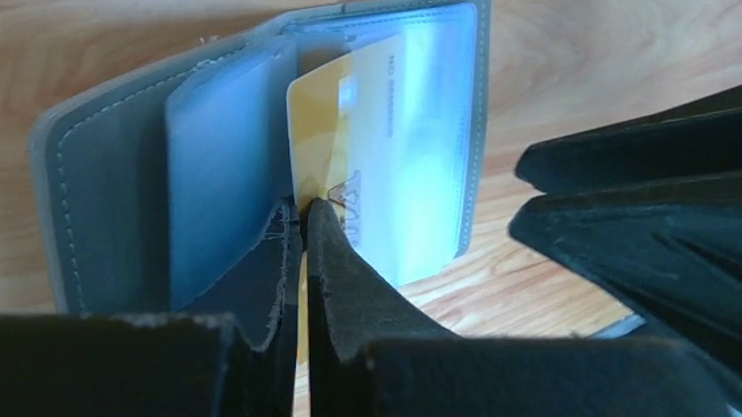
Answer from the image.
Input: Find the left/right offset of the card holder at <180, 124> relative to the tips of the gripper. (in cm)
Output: Left: 2.3 cm.
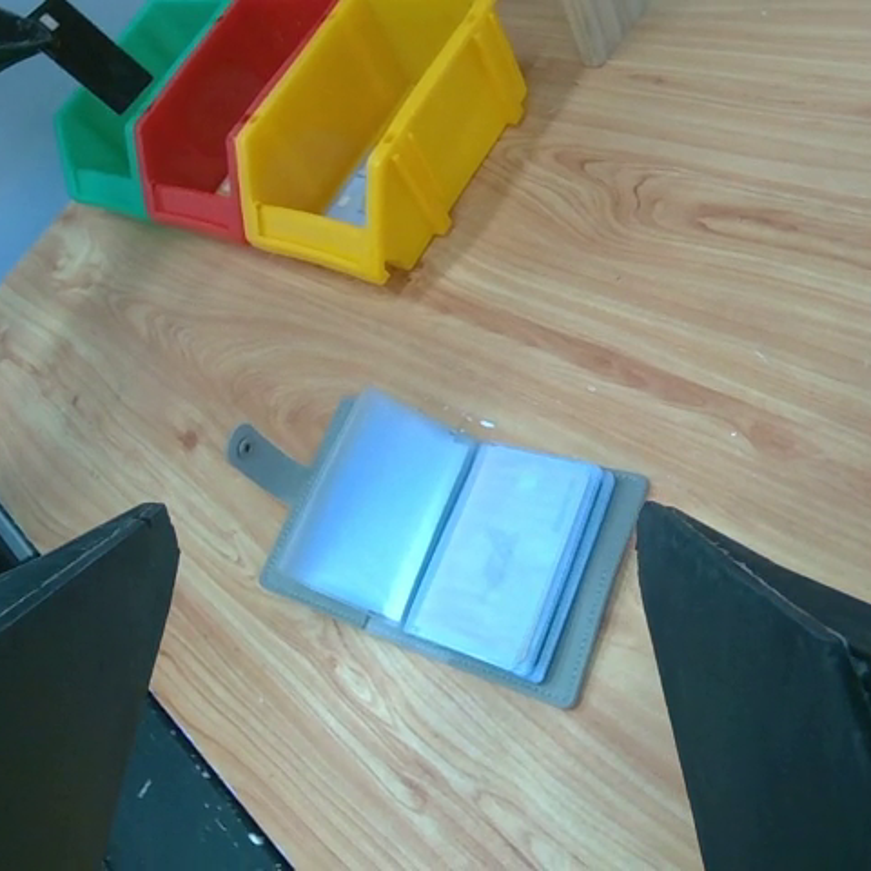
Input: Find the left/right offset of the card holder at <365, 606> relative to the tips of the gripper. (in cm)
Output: Left: 1.2 cm.
